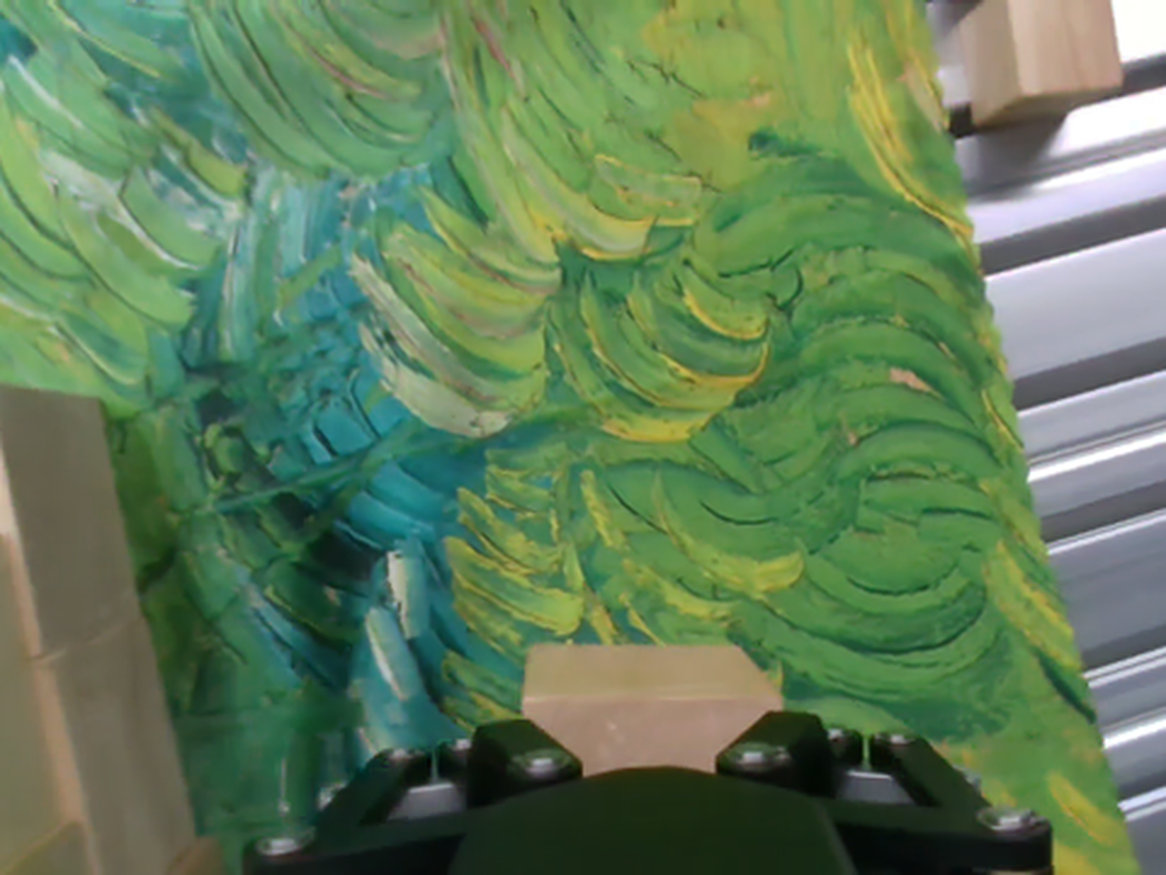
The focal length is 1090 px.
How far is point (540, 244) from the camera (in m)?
0.30
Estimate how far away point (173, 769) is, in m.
0.28
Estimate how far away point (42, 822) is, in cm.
21.9
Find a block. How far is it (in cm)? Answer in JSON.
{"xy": [1040, 44], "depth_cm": 28.8}
